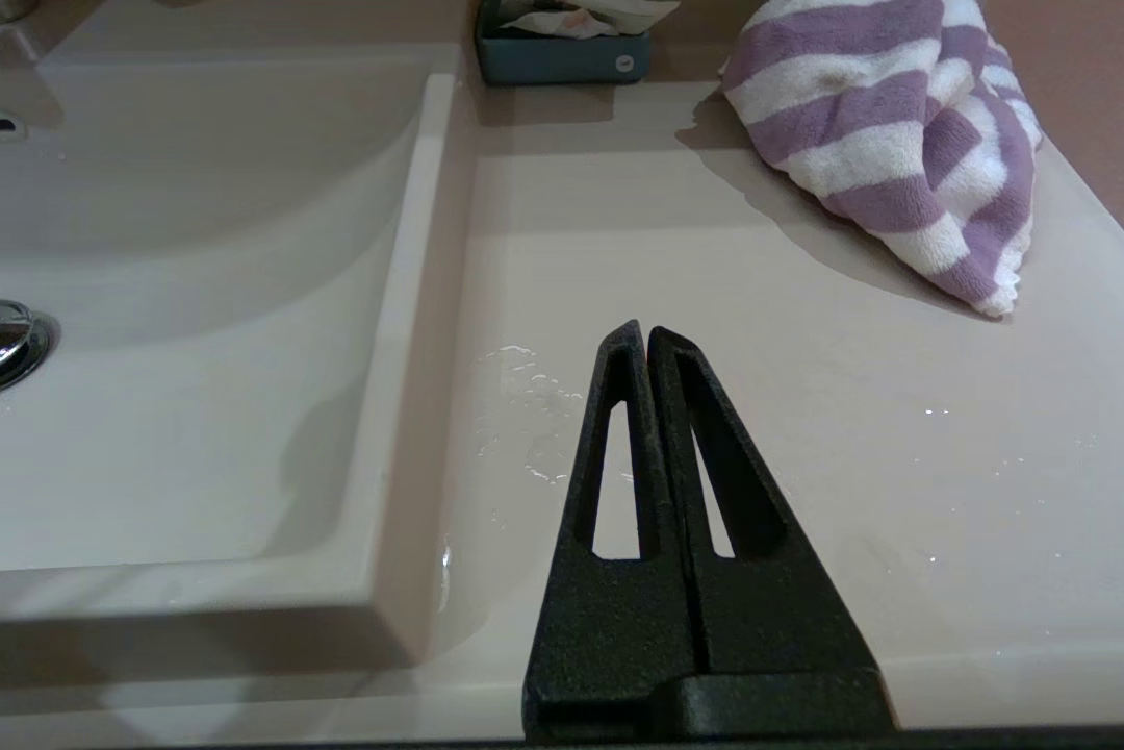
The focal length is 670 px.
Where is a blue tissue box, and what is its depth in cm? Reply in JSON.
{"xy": [522, 58], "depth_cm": 42.8}
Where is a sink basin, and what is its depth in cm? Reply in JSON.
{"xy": [212, 220], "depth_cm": 41.3}
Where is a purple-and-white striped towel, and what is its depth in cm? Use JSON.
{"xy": [874, 95], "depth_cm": 32.4}
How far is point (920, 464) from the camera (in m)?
0.28
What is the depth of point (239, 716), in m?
0.23
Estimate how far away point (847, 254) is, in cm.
35.8
